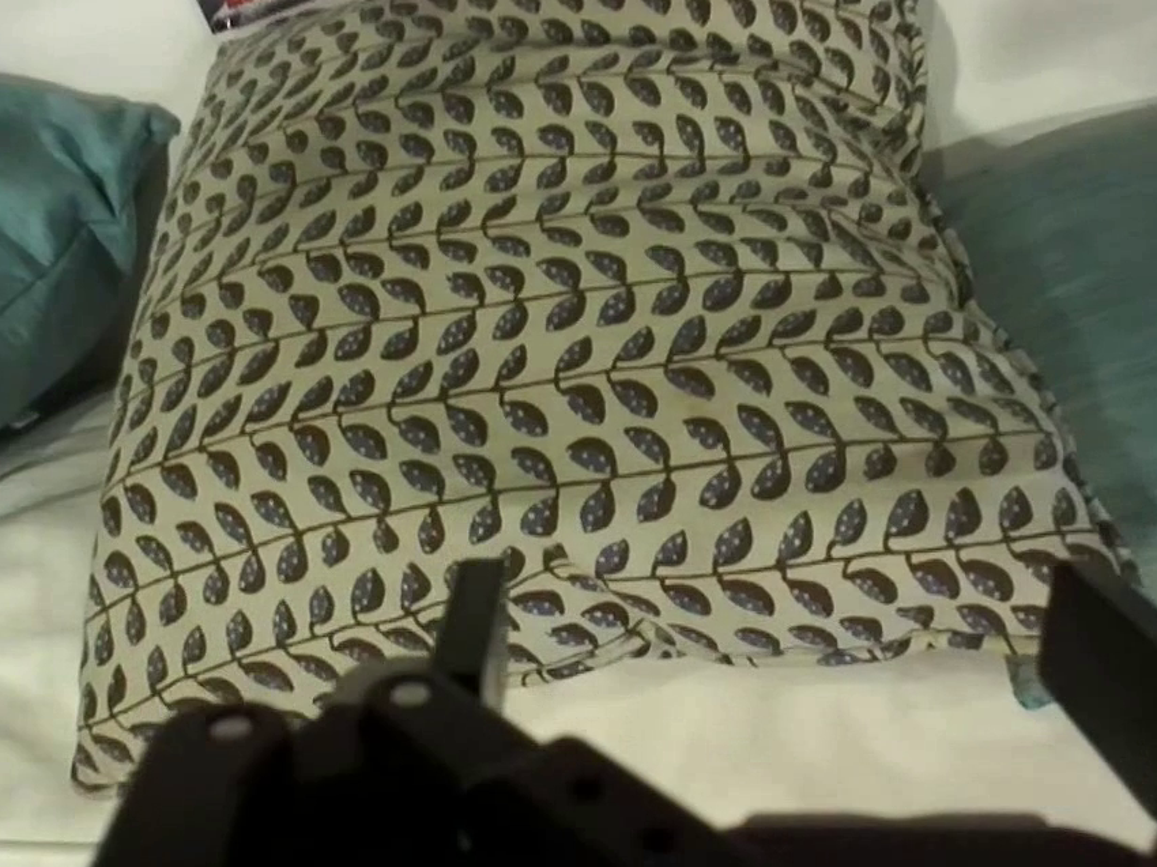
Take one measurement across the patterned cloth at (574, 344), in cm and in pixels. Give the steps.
True span ~ 36.7 cm
Opposite edges: (121, 411), (968, 287)
Span in the image = sqrt((968 - 121)**2 + (411 - 287)**2) = 856 px
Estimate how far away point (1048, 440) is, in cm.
37.0
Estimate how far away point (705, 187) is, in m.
0.426
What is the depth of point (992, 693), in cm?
46.9
